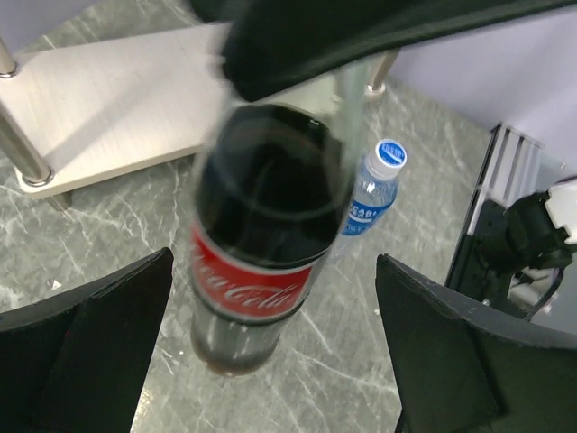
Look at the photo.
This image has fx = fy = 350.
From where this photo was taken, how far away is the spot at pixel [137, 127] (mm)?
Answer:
~425 millimetres.
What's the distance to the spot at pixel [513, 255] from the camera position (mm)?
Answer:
~469 millimetres.
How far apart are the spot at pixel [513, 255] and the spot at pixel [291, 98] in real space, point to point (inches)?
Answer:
~18.9 inches.
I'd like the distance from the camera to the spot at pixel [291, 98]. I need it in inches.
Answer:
~4.1 inches.
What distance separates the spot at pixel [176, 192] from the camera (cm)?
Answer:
~47.1 centimetres.
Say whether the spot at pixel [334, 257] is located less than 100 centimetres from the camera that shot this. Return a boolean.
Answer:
True
